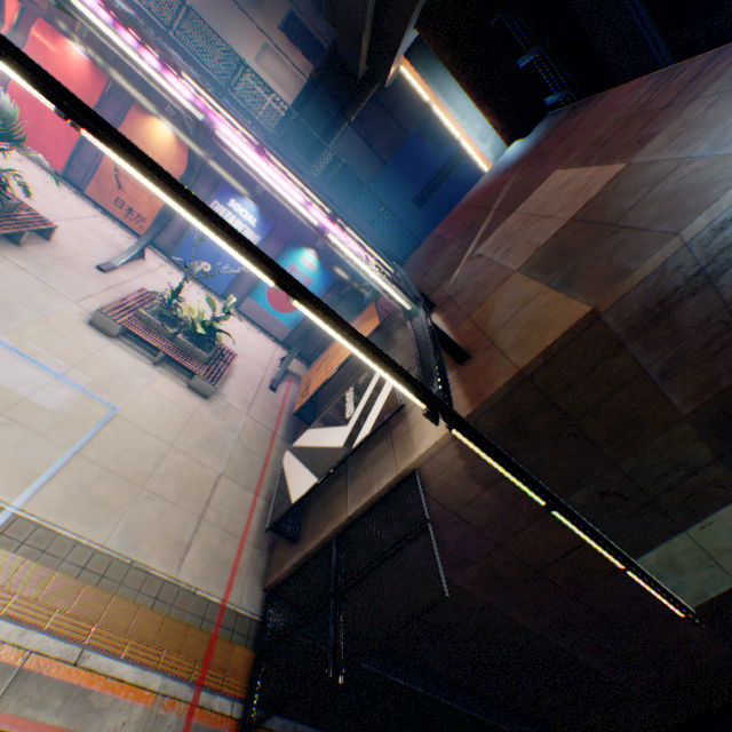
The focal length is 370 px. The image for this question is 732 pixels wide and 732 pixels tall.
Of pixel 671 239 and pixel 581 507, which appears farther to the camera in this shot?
pixel 581 507

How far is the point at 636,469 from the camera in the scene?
295 inches

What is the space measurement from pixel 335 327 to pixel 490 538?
6725 mm

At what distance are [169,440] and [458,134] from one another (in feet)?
67.4

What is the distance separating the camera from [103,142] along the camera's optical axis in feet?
10.3

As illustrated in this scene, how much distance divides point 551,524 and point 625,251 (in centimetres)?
575

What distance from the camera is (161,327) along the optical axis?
37.7 ft

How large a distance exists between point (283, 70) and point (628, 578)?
39.2m

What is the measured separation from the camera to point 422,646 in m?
9.87

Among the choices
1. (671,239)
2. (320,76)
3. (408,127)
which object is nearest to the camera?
(671,239)

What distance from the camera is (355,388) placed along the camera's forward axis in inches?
372

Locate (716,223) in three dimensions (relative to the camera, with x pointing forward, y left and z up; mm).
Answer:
(5445, -5216, 2119)

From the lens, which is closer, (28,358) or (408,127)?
(28,358)

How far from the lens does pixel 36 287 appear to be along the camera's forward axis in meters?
10.2

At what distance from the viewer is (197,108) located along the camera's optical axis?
575cm

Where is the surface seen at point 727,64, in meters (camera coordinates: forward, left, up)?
(7.16, -7.08, 5.90)

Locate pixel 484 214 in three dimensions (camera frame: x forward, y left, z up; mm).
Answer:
(12789, -4136, 5295)

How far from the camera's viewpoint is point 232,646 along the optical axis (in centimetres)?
724

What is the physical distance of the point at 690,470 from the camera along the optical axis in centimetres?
757

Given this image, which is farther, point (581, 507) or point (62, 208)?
point (62, 208)

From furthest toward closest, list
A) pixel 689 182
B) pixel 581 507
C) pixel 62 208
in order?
pixel 62 208, pixel 581 507, pixel 689 182

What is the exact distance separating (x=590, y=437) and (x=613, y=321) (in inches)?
92.7

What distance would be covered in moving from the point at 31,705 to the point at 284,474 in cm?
550
